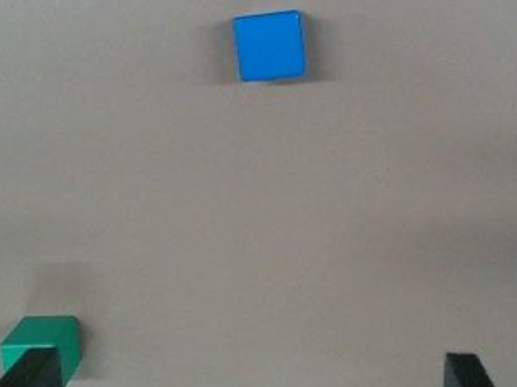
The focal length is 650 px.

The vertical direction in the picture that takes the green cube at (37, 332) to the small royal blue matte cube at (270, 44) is up.
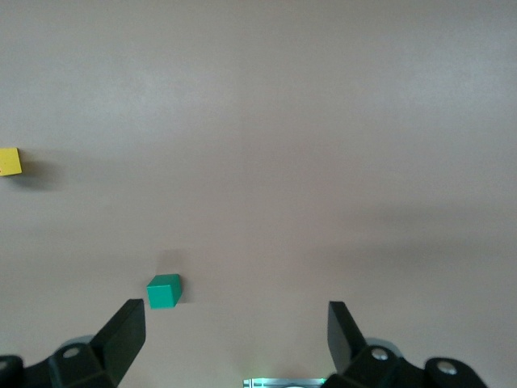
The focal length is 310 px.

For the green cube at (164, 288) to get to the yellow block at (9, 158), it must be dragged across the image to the left.
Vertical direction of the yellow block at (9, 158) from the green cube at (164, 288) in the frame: up
